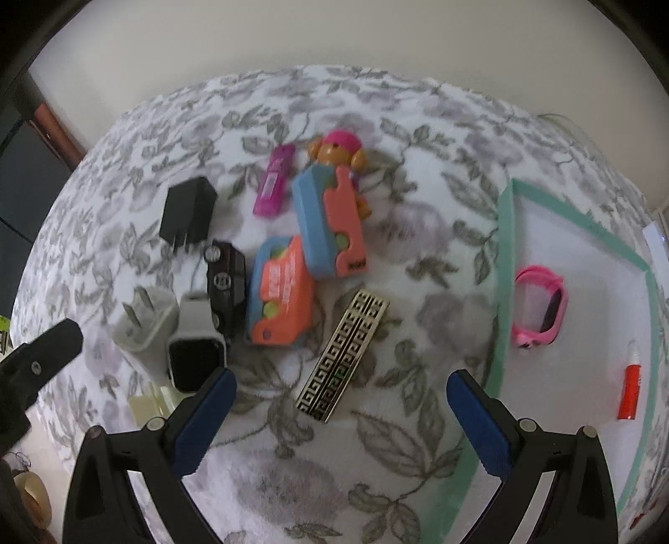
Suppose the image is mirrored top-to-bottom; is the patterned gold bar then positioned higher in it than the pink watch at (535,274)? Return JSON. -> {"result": "yes"}
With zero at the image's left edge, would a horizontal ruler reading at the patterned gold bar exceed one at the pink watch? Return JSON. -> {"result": "no"}
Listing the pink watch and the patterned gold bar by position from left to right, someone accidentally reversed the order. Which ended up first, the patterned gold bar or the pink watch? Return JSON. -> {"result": "the pink watch"}
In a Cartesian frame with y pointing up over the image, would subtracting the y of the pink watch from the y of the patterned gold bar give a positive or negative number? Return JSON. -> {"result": "negative"}
